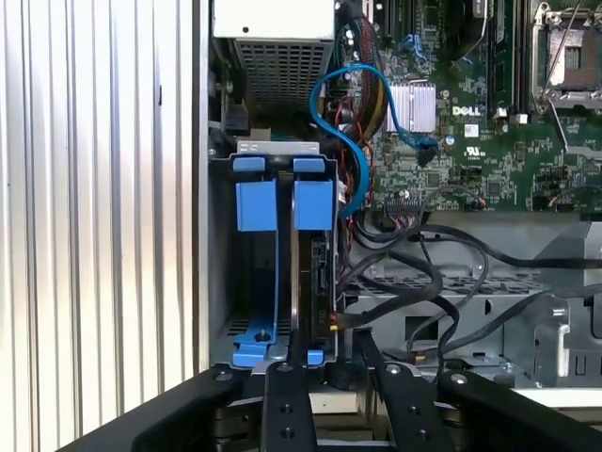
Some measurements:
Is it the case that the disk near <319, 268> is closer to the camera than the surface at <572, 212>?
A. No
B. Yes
B
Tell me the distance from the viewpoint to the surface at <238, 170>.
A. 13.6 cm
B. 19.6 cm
B
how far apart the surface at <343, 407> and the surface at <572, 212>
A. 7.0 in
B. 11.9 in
B
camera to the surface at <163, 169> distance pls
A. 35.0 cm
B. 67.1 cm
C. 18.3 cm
A
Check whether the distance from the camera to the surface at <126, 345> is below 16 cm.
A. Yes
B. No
B
